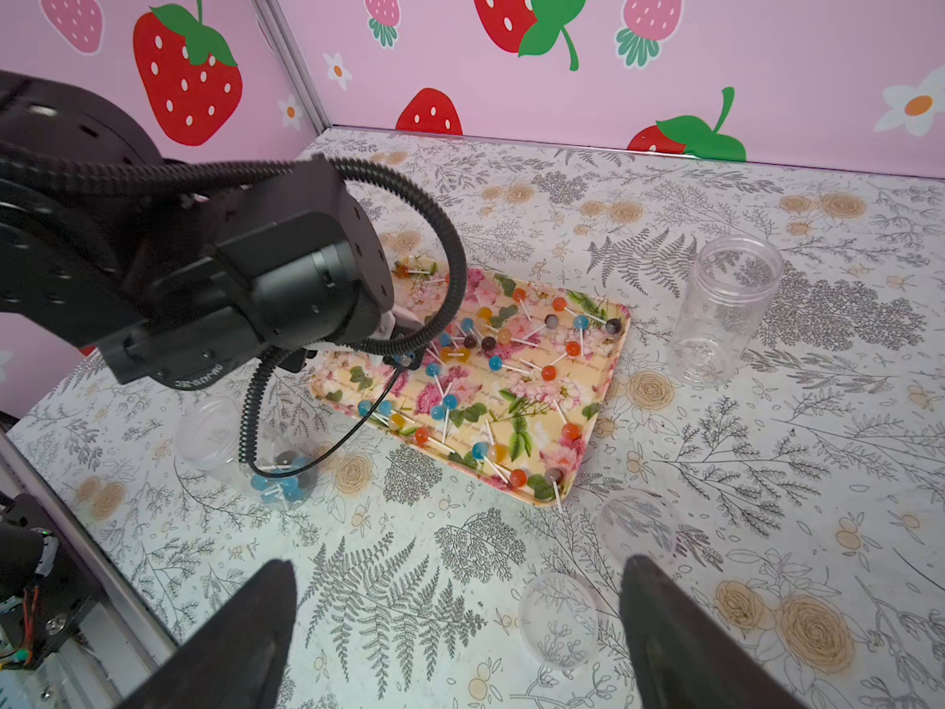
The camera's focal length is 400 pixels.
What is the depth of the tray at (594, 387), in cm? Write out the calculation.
True size ≈ 21.5 cm
Edges: (461, 472), (552, 286)
Size in pixels = √((552 − 461)² + (472 − 286)²) = 207 px
Distance from the camera = focal length × true size / size in pixels = 400 × 21.5 / 207 = 41.5 cm
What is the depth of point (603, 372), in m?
0.389
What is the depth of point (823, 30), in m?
0.415
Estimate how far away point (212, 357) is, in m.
0.180
